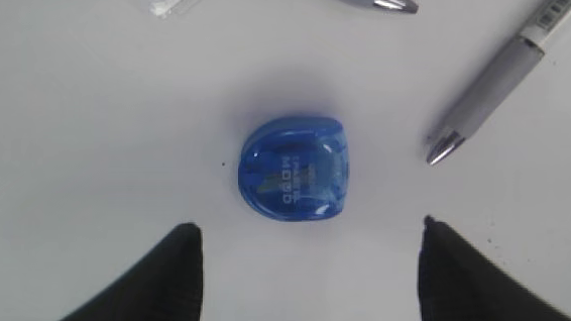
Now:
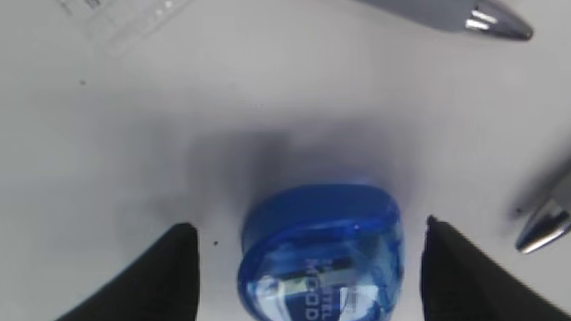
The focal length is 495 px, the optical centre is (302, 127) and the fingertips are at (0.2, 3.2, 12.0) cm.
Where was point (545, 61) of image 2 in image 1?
[429, 28]
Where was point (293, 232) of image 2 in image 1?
[272, 139]
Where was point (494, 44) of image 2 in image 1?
[394, 17]
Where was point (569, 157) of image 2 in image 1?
[457, 97]
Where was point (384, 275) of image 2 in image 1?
[335, 169]
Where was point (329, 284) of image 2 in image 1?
[298, 175]
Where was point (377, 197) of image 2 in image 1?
[329, 119]
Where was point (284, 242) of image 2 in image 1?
[267, 147]
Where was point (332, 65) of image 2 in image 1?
[295, 33]
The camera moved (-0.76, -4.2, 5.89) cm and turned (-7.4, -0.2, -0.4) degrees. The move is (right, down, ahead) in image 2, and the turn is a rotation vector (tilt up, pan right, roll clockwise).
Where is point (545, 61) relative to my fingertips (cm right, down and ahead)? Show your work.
In image 1: (429, 28)
Lens distortion: small
With the camera's turn undone = (429, 28) rotated by (7.4, 0.2, 0.4) degrees = (436, -40)
Parallax in x = 436 - 545 = -109 px
Pixels from centre = 436 - 302 = 134 px
Depth = (focal length × move right - pixels from centre × move ahead) / parallax = (495 × (-0.76) - 134 × 5.89) / (-109) = (-376.2 - 789.26) / (-109) = -1165.46 / (-109) = 10.7 cm
Right of the camera = (x - centre x) × depth / focal length = (545 - 302) × 10.7 / 495 = 5.3 cm
Down from the camera = (y - centre y) × depth / focal length = (61 - 127) × 10.7 / 495 = -1.4 cm
From the fingertips = (right, down, depth) - fingertips = (5.3, -1.4, 10.7) - (0.2, 3.2, 12.0) = (5.1, -4.6, -1.3) cm
Between the fingers? no
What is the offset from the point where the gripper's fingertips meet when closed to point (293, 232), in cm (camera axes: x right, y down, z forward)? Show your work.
In image 1: (272, 139)
Lens distortion: small
With the camera's turn undone = (272, 139) rotated by (7.4, 0.2, 0.4) degrees = (274, 75)
Parallax in y = 75 - 232 = -157 px
Pixels from centre = 75 - 127 = -52 px
Depth = (focal length × move down - pixels from centre × move ahead) / parallax = (495 × (-4.2) - (-52) × 5.89) / (-157) = (-2079 - (-306.28)) / (-157) = -1772.72 / (-157) = 11.3 cm
Right of the camera = (x - centre x) × depth / focal length = (293 - 302) × 11.3 / 495 = -0.2 cm
Down from the camera = (y - centre y) × depth / focal length = (232 - 127) × 11.3 / 495 = 2.4 cm
From the fingertips = (right, down, depth) - fingertips = (-0.2, 2.4, 11.3) - (0.2, 3.2, 12.0) = (-0.4, -0.8, -0.7) cm
Between the fingers? yes
